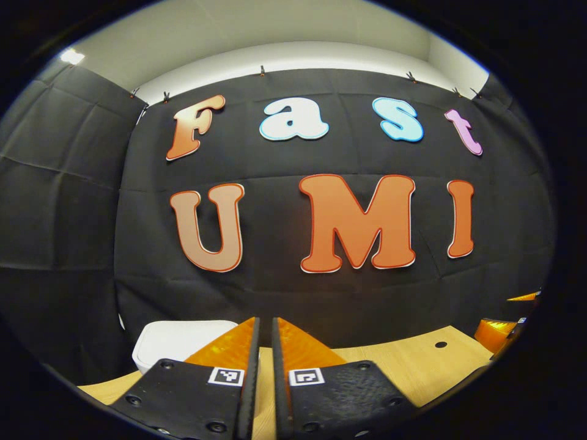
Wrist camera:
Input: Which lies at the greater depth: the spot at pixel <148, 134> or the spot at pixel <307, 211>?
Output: the spot at pixel <148, 134>
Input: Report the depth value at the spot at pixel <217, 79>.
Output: about 31.9 inches
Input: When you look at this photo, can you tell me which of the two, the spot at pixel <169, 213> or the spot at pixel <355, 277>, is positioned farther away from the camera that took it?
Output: the spot at pixel <169, 213>
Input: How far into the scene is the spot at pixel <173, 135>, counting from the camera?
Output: about 29.9 inches
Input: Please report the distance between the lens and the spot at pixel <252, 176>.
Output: about 26.3 inches
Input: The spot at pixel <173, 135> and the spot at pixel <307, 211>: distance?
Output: about 31.0 inches
